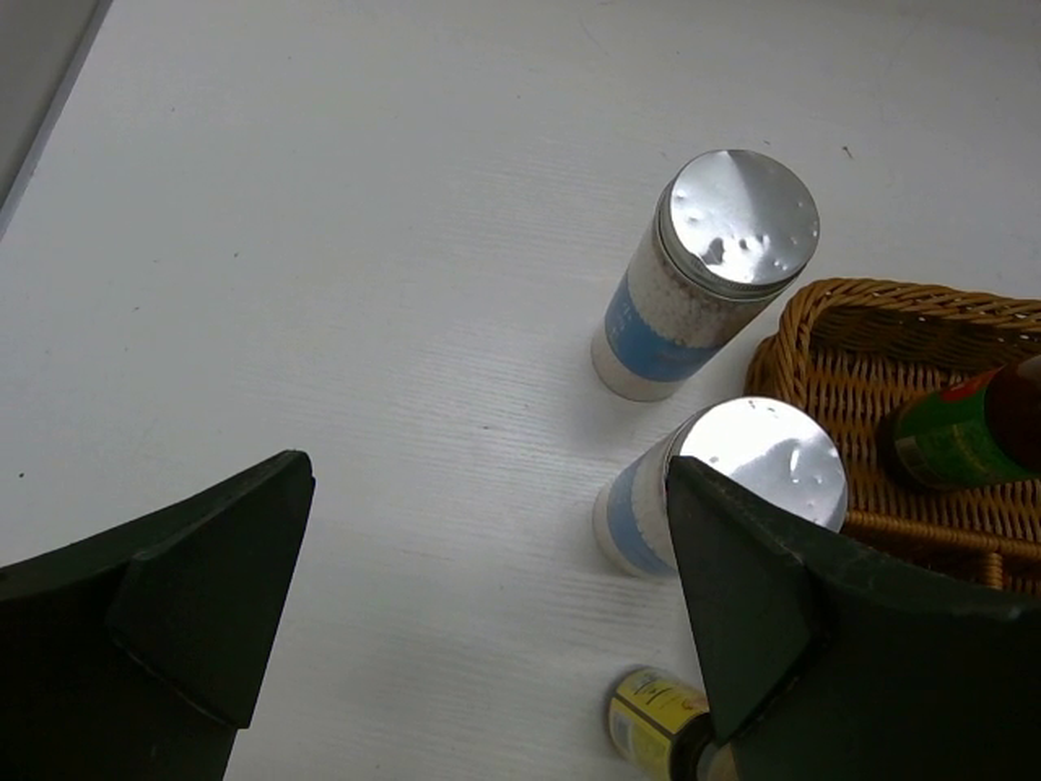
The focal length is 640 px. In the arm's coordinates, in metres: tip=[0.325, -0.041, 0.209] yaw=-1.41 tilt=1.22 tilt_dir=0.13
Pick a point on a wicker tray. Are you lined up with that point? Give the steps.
Wicker tray: at (862, 345)
Going straight down, the gripper lands at: (466, 550)
Offset right in the picture ≈ 0.222 m
Offset up in the picture ≈ 0.114 m
Picture right, in the arm's axes = (cos(yaw), sin(yaw)) = (cos(-1.41), sin(-1.41)) = (0.160, -0.987)
Picture up, in the arm's axes = (-sin(yaw), cos(yaw)) = (0.987, 0.160)
Move = offset right * picture right + offset up * picture up = 0.222 * (0.160, -0.987) + 0.114 * (0.987, 0.160) = (0.148, -0.201) m
Target = tip + move = (0.325, -0.041) + (0.148, -0.201) = (0.473, -0.242) m
Distance to move = sqrt(0.148^2 + (-0.201)^2) = 0.250 m
Lined up (within 0.02 m)? 0.250 >= 0.02, so no
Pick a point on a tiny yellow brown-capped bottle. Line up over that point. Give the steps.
Tiny yellow brown-capped bottle: at (659, 723)
Going straight down, the gripper lands at: (466, 550)
Offset right in the picture ≈ 0.074 m
Offset up in the picture ≈ -0.072 m
Picture right, in the arm's axes = (cos(yaw), sin(yaw)) = (cos(-1.41), sin(-1.41)) = (0.160, -0.987)
Picture up, in the arm's axes = (-sin(yaw), cos(yaw)) = (0.987, 0.160)
Move = offset right * picture right + offset up * picture up = 0.074 * (0.160, -0.987) + (-0.072) * (0.987, 0.160) = (-0.059, -0.085) m
Target = tip + move = (0.325, -0.041) + (-0.059, -0.085) = (0.266, -0.126) m
Distance to move = sqrt((-0.059)^2 + (-0.085)^2) = 0.103 m
Lined up to begin with (within 0.02 m)? 0.103 >= 0.02, so no
